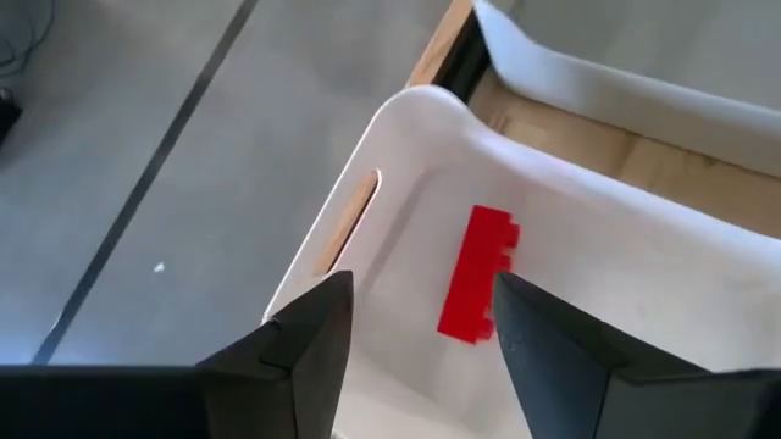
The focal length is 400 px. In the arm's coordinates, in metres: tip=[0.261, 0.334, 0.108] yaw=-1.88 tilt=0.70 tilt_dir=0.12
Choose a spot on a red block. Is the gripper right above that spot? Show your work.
Red block: pixel (475, 274)
Where the gripper would land: (475, 308)
Offset right in the image ≈ 0.001 m
Offset up in the image ≈ 0.015 m
Image right, in the arm's axes = (cos(yaw), sin(yaw)) = (cos(-1.88), sin(-1.88)) = (-0.304, -0.953)
Image up, in the arm's axes = (-sin(yaw), cos(yaw)) = (0.953, -0.304)
Move = offset right × image right + offset up × image up = 0.001 × (-0.304, -0.953) + 0.015 × (0.953, -0.304) = (0.014, -0.006) m
New position = tip + move = (0.261, 0.334) + (0.014, -0.006) = (0.275, 0.328) m
Length of the move = √(0.014² + (-0.006)²) = 0.015 m
Lined up (within 0.02 m)? 0.015 < 0.02, so yes
